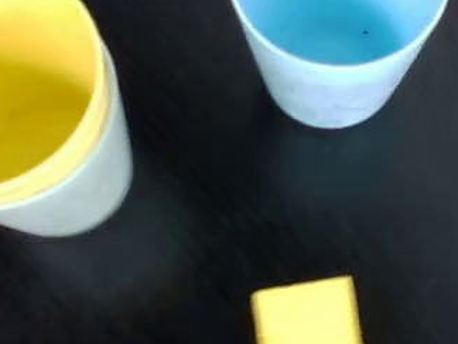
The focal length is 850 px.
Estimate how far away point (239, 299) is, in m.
0.359
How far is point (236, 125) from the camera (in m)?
0.382
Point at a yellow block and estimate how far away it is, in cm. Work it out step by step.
Position in the image: (310, 336)
Edge pixels: (256, 343), (360, 329)
Apparent size = sqrt((360 - 256)**2 + (343 - 329)**2) = 105 px
Real size ~ 4.1 cm
Distance from the camera = focal length * real size / apparent size = 850 * 4.1 / 105 = 33.2 cm
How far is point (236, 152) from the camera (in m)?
0.378
